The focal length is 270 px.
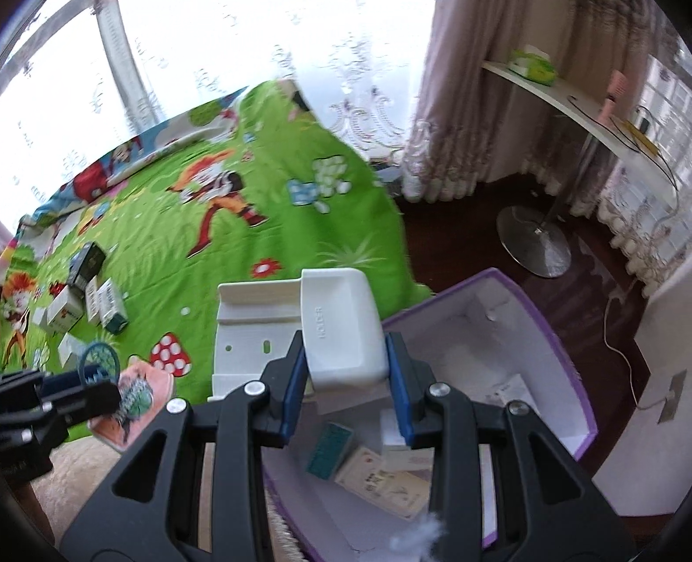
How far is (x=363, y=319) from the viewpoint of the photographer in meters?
0.117

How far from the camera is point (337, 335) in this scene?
0.366 feet

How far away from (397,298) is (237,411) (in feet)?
0.712

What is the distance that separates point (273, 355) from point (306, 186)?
25.3 centimetres

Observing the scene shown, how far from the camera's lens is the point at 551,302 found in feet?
2.924

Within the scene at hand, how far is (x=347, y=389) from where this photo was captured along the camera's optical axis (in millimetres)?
103

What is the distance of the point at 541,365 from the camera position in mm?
241

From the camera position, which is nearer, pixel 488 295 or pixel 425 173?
pixel 488 295

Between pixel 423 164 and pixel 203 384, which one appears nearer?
pixel 203 384

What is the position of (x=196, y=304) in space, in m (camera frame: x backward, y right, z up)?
(-0.269, -0.168, -0.028)

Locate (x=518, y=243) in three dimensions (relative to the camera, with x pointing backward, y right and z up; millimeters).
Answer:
(-1013, 766, 159)

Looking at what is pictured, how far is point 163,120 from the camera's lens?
47.6 centimetres

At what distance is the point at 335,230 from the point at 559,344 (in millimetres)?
282

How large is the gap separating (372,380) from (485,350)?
28.9 cm

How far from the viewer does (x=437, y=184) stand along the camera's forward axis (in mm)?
950

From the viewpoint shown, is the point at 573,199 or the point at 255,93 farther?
the point at 573,199

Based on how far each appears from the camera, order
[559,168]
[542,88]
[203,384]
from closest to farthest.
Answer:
[203,384] → [542,88] → [559,168]

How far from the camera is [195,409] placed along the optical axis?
0.067 metres

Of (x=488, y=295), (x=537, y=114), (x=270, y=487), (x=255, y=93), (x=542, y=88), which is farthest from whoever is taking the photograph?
(x=537, y=114)

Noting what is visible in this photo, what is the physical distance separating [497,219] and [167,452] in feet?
4.340

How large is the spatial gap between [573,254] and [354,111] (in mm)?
1221

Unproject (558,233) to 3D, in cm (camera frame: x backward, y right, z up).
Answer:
(-102.4, 106.1, 22.4)

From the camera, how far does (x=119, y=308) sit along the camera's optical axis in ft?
0.815
